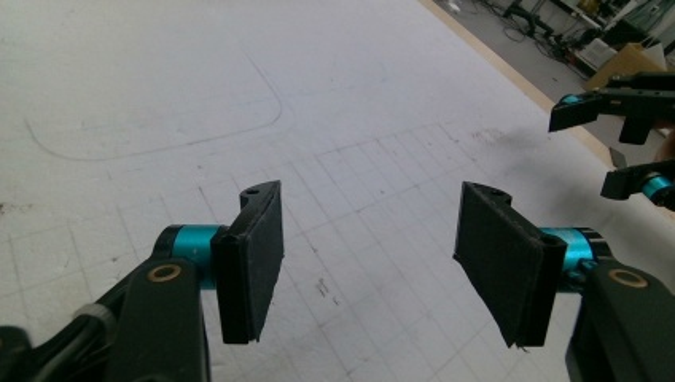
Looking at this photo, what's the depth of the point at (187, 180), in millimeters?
187 millimeters

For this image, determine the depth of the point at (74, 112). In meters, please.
0.188 meters

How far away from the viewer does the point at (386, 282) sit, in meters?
0.192 meters

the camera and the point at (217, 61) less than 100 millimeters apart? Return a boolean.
False

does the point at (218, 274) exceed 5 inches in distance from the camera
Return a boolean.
False

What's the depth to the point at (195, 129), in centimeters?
21.0 centimeters

